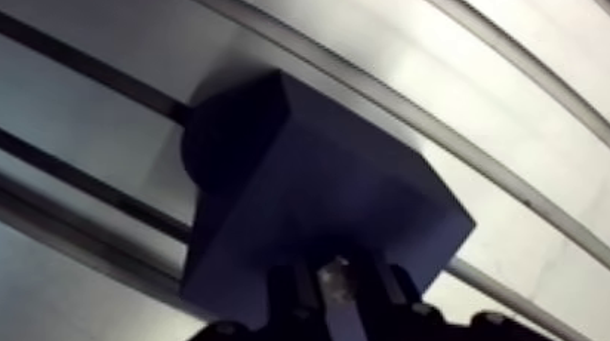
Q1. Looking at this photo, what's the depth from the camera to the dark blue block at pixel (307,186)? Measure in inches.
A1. The camera sees the dark blue block at pixel (307,186) at a depth of 6.8 in.

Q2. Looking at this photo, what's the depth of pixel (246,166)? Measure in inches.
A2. The camera sees pixel (246,166) at a depth of 7.3 in.

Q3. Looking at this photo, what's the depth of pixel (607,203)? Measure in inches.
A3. The camera sees pixel (607,203) at a depth of 10.5 in.

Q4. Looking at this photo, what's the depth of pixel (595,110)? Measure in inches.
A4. The camera sees pixel (595,110) at a depth of 9.8 in.

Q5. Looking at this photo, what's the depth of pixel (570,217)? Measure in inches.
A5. The camera sees pixel (570,217) at a depth of 10.7 in.

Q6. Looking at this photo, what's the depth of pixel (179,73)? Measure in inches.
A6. The camera sees pixel (179,73) at a depth of 8.9 in.

